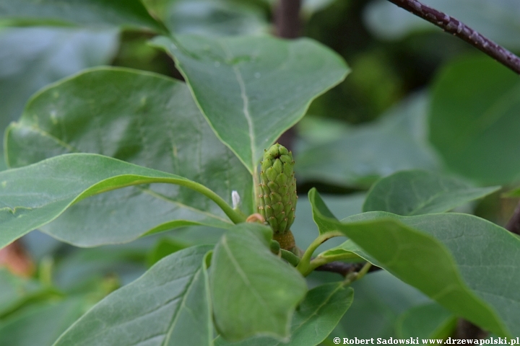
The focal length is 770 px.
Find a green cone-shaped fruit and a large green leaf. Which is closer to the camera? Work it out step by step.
Green cone-shaped fruit: at (277, 189), depth ~ 33.0 cm
Large green leaf: at (133, 139), depth ~ 40.3 cm
Comparison: 33.0 < 40.3
Closer: green cone-shaped fruit
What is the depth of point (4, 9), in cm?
50.0
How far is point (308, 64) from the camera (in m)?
0.446
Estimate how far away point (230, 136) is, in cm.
37.5
